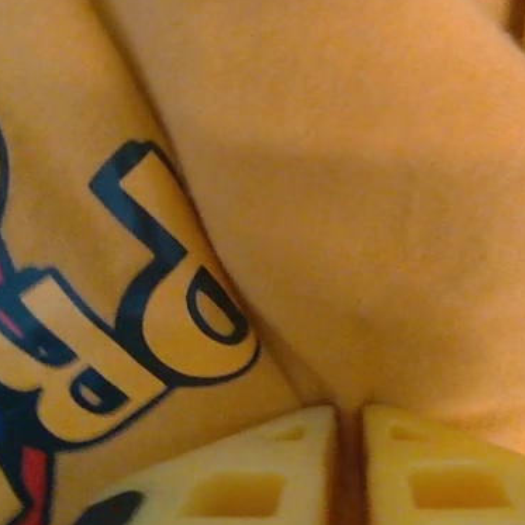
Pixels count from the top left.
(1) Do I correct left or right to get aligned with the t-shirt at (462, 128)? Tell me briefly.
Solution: The answer is right.
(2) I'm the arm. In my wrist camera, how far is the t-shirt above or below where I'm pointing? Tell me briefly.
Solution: Moving 5.2cm up aligns it.
